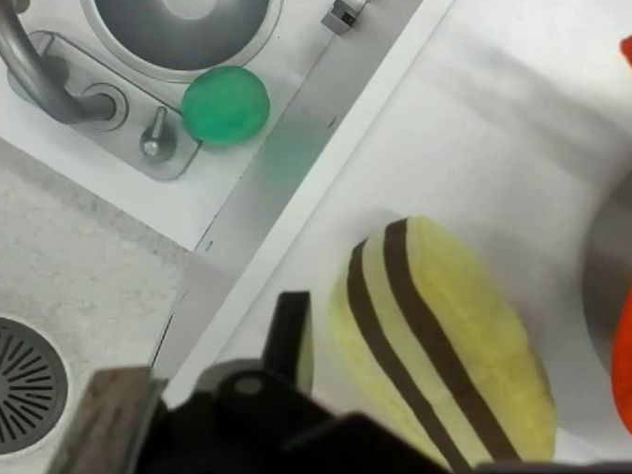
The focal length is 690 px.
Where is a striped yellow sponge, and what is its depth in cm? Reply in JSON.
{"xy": [429, 333], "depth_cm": 19.1}
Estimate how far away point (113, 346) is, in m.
1.091
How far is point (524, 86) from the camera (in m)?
0.231
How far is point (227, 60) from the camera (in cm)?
57.5
